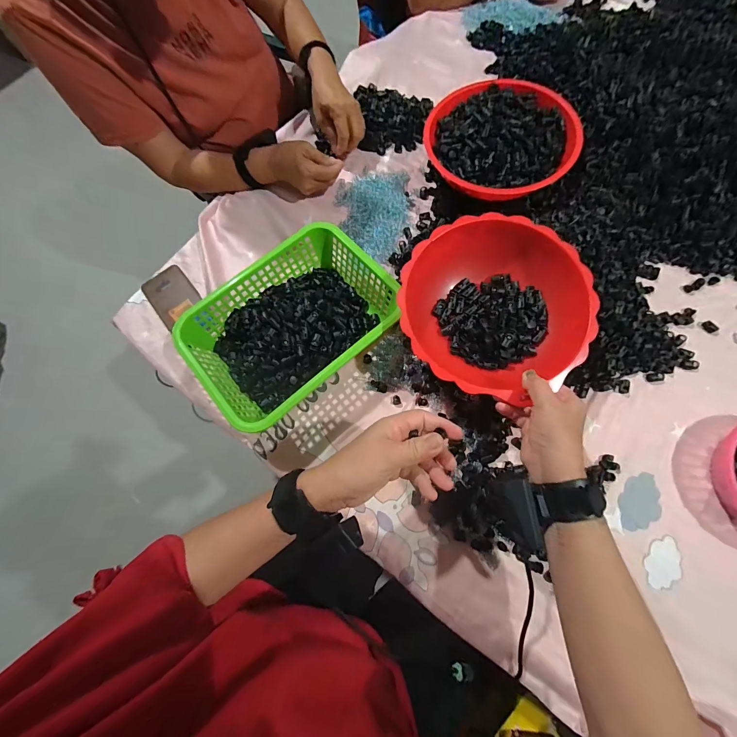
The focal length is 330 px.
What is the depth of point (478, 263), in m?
0.40
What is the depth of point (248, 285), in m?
0.46
